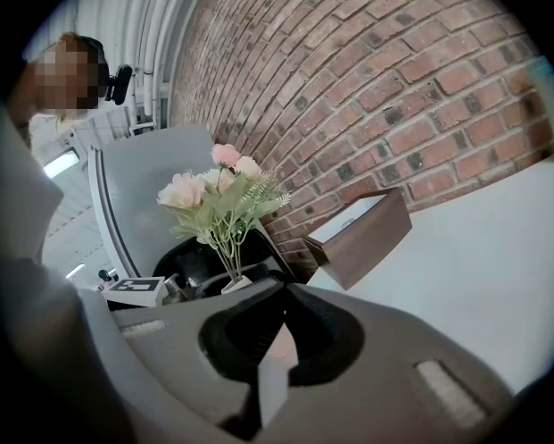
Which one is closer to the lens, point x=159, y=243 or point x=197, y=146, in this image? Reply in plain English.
Between point x=197, y=146 and point x=159, y=243, the nearer to the camera turns out to be point x=159, y=243.
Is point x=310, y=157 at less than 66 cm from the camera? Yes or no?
yes
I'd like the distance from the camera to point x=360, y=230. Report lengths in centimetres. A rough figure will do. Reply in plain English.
Point x=360, y=230 sits 20 cm from the camera.
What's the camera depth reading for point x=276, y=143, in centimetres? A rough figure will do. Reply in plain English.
Along the camera's viewing axis, point x=276, y=143 is 44 cm out.
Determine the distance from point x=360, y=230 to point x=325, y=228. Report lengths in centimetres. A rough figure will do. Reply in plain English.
In the real scene, point x=360, y=230 and point x=325, y=228 are separated by 11 cm, point to point.
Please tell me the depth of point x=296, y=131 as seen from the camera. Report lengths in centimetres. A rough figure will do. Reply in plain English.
From the lens, point x=296, y=131 is about 37 cm away.
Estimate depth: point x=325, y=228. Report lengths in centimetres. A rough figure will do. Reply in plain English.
The z-distance from the camera to point x=325, y=228 is 31 cm.
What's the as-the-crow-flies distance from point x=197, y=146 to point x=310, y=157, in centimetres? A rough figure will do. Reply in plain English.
As the crow flies, point x=197, y=146 to point x=310, y=157 is 51 cm.
